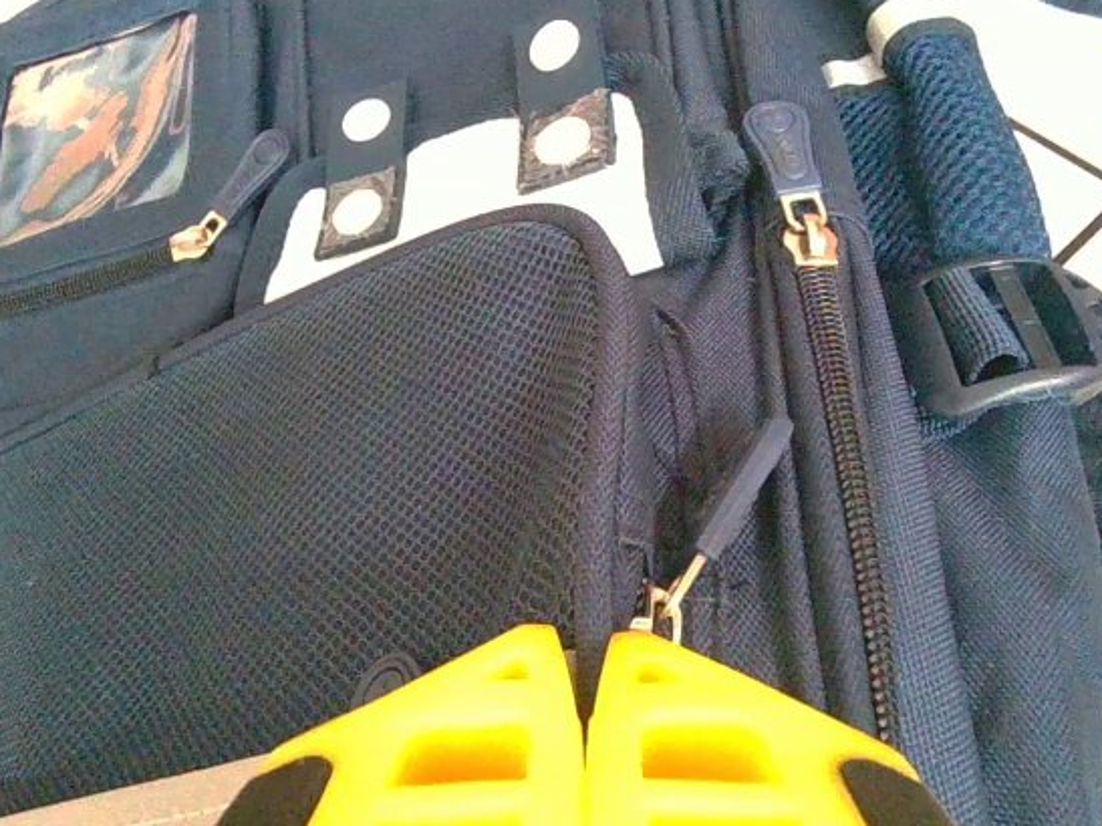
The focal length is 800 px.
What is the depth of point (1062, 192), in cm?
25.1
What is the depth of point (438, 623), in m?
0.12
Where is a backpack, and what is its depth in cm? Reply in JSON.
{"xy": [518, 329], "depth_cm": 13.2}
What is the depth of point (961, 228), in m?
0.16
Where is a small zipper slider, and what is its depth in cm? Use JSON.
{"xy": [266, 154], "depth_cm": 24.0}
